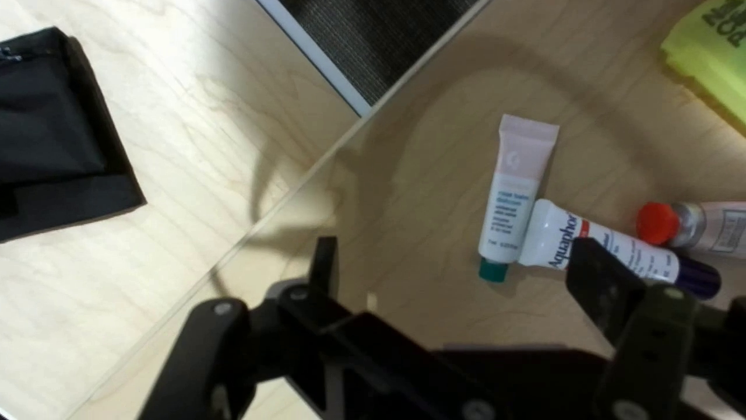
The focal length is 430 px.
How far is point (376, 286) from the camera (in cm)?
19.6
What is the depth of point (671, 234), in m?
0.17
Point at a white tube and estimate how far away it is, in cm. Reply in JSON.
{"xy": [516, 192], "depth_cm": 17.8}
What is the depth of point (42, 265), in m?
0.28
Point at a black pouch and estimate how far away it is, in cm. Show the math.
Position in the image: (52, 129)
Endpoints: (29, 33), (73, 225)
Apparent size = √((73 − 29)² + (225 − 33)²) = 197 px
True size ≈ 10.7 cm
Distance = focal length × true size / apparent size = 430 × 10.7 / 197 = 23.4 cm
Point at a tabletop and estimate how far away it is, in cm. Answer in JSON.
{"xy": [432, 304], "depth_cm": 19.9}
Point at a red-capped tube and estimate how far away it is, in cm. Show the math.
Position in the image: (693, 224)
Endpoints: (691, 203), (691, 251)
Apparent size = 251 − 203 = 48 px
True size ≈ 2.0 cm
Distance = focal length × true size / apparent size = 430 × 2.0 / 48 = 17.9 cm
